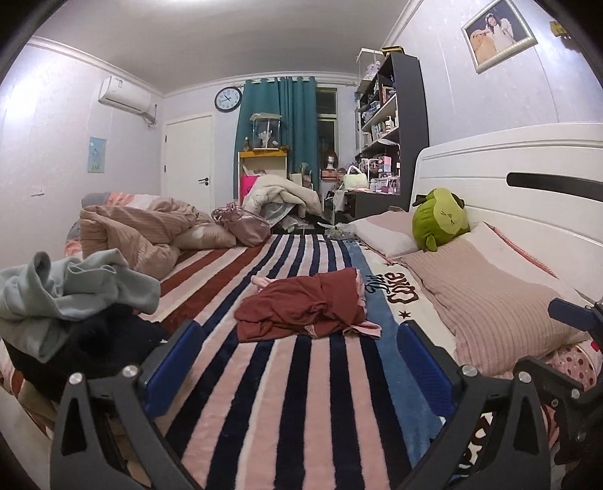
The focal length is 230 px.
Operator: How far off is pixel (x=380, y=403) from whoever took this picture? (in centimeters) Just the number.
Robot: 27.4
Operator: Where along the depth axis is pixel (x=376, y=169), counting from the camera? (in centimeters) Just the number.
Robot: 220.7
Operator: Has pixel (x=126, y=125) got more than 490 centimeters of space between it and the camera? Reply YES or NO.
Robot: NO
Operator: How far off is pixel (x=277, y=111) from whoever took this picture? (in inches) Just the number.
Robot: 108.7
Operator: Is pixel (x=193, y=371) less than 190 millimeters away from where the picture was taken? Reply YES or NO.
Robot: NO
